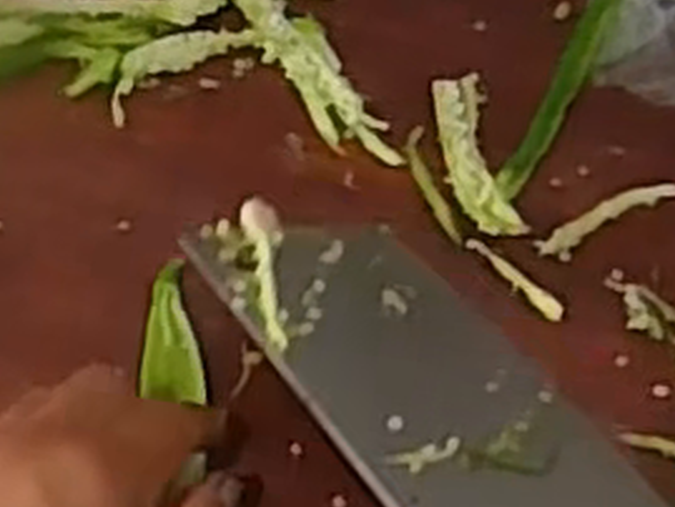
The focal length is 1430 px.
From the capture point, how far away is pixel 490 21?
0.609 metres

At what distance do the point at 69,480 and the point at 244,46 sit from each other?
0.805 feet

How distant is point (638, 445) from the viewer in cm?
49.5

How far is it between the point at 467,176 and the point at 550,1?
113mm

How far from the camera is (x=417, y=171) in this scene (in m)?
0.551

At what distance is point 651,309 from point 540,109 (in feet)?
0.312

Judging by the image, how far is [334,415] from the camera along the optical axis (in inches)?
16.12

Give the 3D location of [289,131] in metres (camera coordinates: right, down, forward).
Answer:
(-0.018, -0.047, 0.549)

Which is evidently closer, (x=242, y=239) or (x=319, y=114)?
(x=242, y=239)

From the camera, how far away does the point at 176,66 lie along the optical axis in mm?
556

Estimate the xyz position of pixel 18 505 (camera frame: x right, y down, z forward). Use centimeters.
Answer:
(-8.4, 6.7, 37.1)

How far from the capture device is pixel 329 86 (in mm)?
565

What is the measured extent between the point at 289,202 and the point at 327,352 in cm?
10.7

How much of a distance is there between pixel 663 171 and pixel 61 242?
234 millimetres

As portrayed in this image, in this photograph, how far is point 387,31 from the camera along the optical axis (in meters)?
0.594

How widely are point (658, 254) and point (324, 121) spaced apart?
13.2 cm

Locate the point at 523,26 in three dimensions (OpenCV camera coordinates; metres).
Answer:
(0.077, -0.095, 0.609)

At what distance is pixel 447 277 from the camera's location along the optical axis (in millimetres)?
517

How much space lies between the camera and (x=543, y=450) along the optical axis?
42.7 cm

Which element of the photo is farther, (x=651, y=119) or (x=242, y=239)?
(x=651, y=119)
